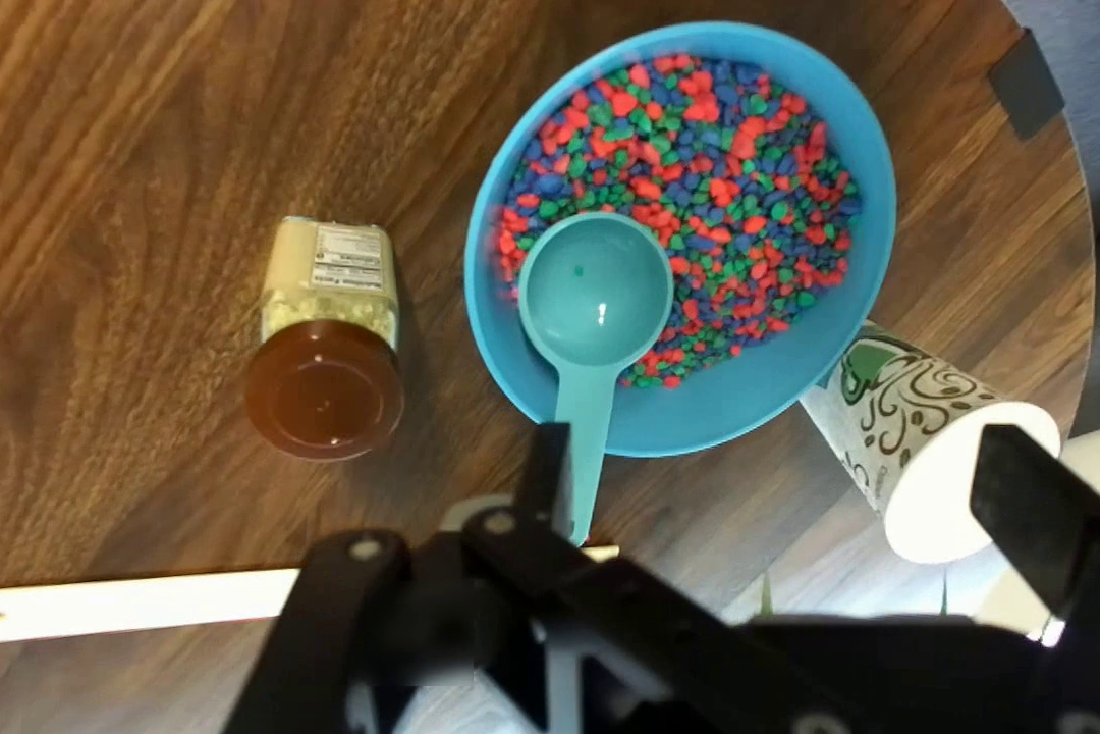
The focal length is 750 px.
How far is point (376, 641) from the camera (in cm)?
9.4
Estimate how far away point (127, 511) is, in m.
0.34
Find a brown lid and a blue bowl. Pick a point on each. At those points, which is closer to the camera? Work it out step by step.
Brown lid: pixel (323, 388), depth ≈ 22.5 cm
Blue bowl: pixel (667, 421), depth ≈ 34.2 cm
Compare the depths: 22.5 < 34.2
Closer to the camera: brown lid
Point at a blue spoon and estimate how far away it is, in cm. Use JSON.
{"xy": [595, 273], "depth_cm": 31.5}
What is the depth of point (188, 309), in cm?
30.7
